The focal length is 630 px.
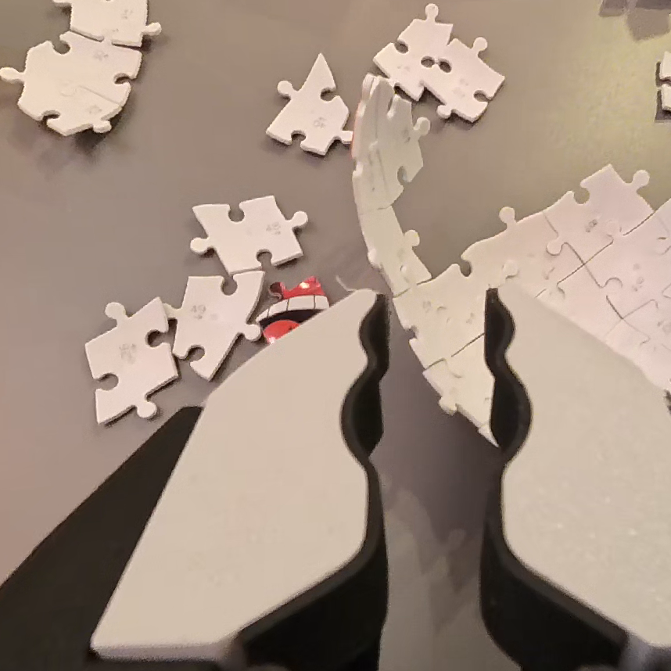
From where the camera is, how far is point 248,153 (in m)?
0.242

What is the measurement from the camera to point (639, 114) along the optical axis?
0.245 m

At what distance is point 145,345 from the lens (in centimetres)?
21.7

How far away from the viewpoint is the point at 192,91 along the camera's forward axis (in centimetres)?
25.1

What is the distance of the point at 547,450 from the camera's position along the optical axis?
0.081 m

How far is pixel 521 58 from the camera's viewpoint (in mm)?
255

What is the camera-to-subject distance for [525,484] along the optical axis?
7.7cm

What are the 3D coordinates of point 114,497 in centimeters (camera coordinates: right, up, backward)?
(-2.6, -2.0, -8.4)

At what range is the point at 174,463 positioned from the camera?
0.287 feet

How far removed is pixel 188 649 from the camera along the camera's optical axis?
0.213 ft
